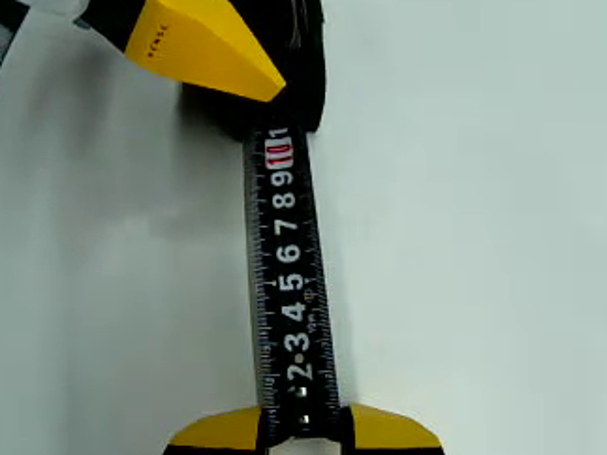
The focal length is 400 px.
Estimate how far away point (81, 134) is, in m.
0.18
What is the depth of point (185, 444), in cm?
7.6
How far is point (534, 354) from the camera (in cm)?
13.2
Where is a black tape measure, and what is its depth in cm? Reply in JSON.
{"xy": [292, 328], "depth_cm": 11.3}
